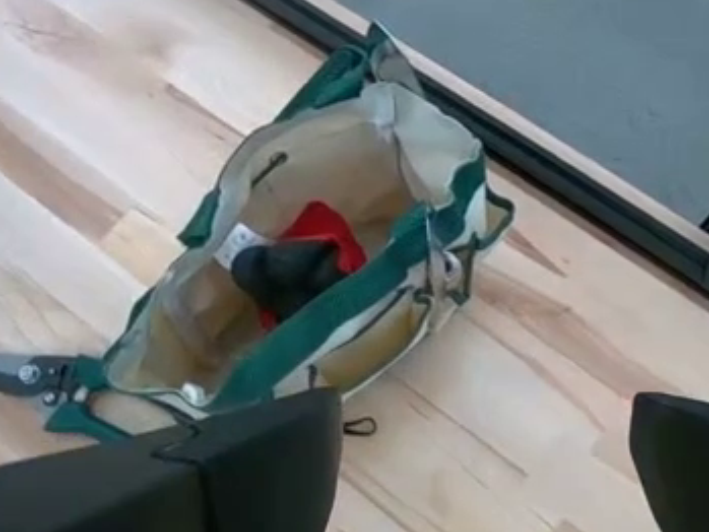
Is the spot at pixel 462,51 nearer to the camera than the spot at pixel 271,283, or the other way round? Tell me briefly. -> Looks like the spot at pixel 271,283.
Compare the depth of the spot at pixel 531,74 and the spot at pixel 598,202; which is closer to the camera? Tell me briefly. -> the spot at pixel 598,202
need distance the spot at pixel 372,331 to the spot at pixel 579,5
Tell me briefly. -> 1577 millimeters
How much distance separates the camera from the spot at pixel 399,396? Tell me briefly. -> Roughly 422 millimeters from the viewpoint.
